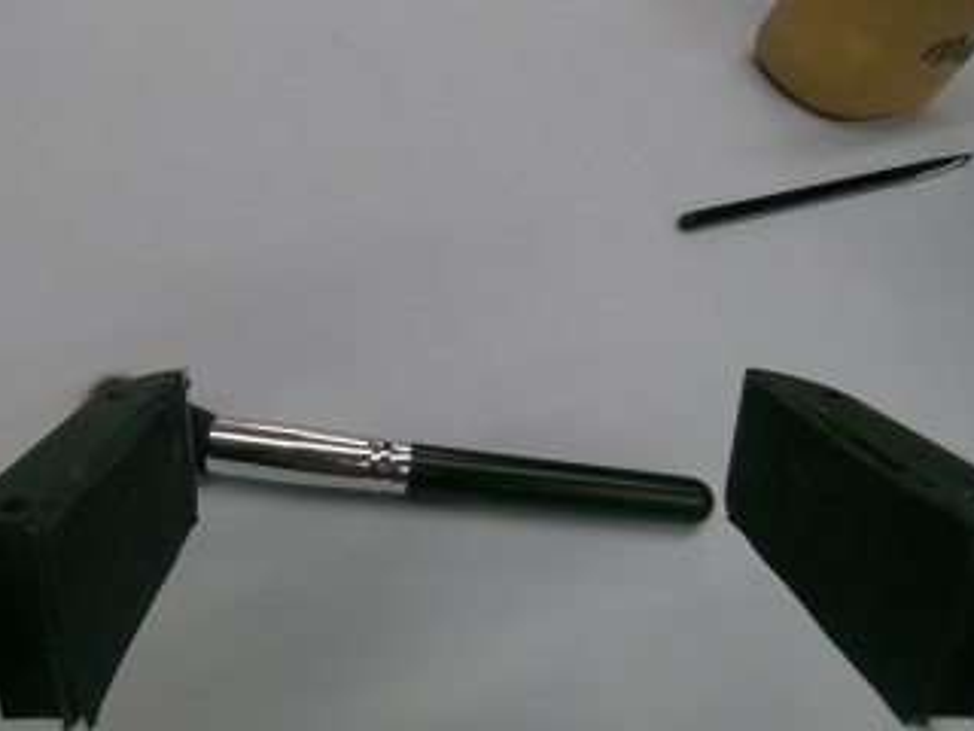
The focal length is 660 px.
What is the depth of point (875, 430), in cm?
7.7
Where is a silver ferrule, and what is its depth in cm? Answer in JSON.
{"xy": [305, 449], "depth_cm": 15.4}
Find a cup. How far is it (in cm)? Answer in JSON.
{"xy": [859, 56], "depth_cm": 25.8}
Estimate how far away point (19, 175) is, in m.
0.210
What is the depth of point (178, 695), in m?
0.130
